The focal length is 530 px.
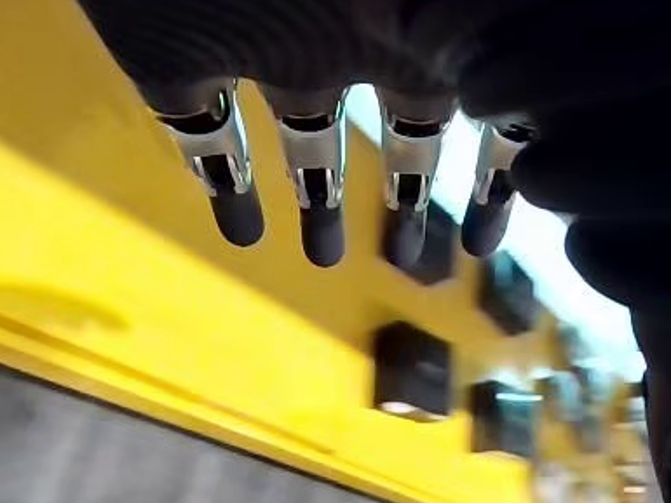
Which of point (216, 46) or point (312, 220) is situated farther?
point (312, 220)

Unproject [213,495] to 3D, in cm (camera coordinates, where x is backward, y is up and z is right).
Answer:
(-68.2, -31.7, -15.9)

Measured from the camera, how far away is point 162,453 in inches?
25.98

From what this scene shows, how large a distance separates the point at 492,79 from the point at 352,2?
0.78 inches

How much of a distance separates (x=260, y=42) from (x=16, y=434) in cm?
62.1

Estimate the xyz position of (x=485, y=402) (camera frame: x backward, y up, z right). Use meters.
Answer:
(-0.758, -0.231, 0.227)

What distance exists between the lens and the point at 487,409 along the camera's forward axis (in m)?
0.75

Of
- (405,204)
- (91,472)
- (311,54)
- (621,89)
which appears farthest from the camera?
(91,472)

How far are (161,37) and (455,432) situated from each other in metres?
0.72

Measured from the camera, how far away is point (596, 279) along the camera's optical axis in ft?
0.25

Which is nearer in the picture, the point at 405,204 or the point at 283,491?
the point at 405,204

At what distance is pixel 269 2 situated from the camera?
74 millimetres

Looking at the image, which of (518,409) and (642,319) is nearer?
(642,319)

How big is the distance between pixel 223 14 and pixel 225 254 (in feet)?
1.59

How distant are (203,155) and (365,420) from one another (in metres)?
0.51

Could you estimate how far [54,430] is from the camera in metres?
0.60

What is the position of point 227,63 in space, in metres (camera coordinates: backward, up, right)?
(-0.090, 0.028, -0.016)

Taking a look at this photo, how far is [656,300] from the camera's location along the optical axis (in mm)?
66

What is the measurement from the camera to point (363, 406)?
60.9 centimetres

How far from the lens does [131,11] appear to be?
83mm

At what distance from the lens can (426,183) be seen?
163 mm

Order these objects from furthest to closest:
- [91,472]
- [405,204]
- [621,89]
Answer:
[91,472]
[405,204]
[621,89]
